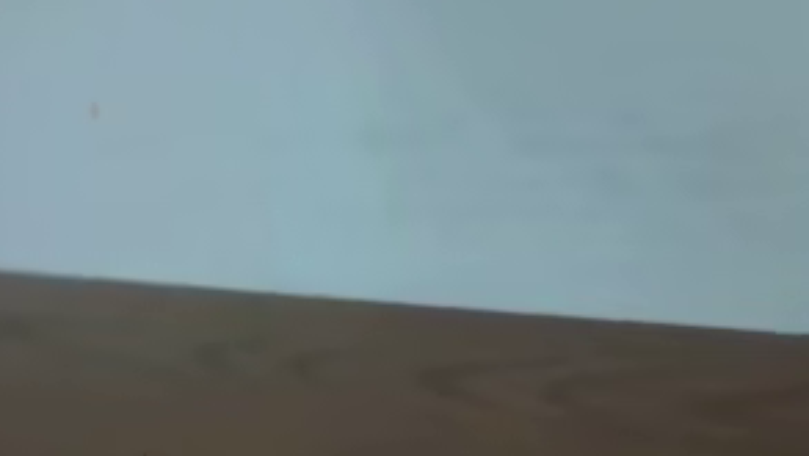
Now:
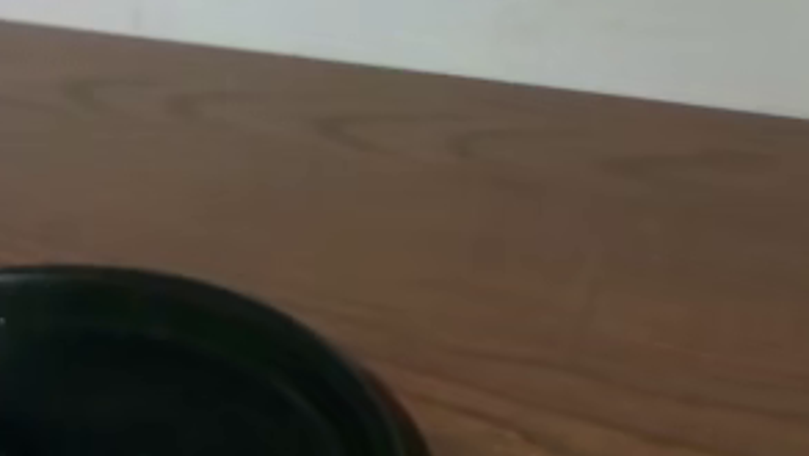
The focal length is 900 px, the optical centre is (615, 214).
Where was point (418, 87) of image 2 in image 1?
[514, 330]
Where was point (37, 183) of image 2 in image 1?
[177, 455]
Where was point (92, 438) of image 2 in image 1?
out of view
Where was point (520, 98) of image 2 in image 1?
[610, 335]
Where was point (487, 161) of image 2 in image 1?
[584, 408]
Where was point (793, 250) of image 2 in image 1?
out of view
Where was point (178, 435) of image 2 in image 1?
out of view
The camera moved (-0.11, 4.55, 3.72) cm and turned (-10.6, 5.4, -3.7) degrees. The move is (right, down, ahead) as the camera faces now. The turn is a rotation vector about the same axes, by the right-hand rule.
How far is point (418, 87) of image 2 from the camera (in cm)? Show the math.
Match in image 1: (514, 330)
Lens distortion: small
Without the rotation = (514, 330) rotated by (10.6, -5.4, 3.7) degrees = (426, 154)
Shift in y = 154 - 87 = 67 px
Pixels from centre = 154 - 214 = -60 px
Depth = (focal length · move down - pixels from centre · move ahead) / shift = (900 · 4.55 - (-60) · 3.72) / 67 = (4095 - (-223.2)) / 67 = 4318.2 / 67 = 64.5 cm
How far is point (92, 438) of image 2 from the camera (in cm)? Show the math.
Match in image 1: out of view, so can't triangulate
Estimated depth ≈ 32.8 cm
